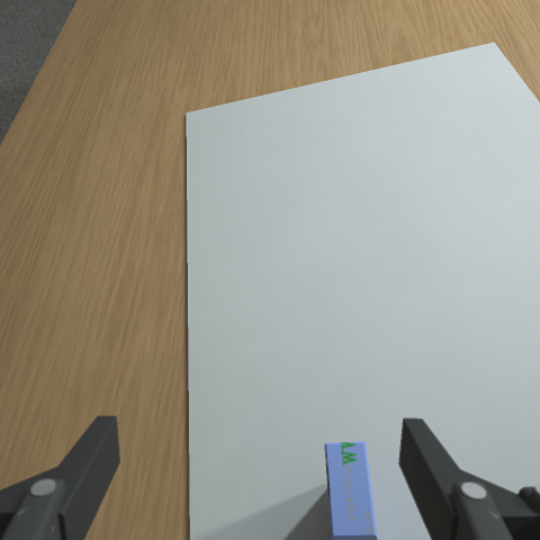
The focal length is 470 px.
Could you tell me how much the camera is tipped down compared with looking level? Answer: Around 54 degrees
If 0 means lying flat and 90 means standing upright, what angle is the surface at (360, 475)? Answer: Around 0 degrees
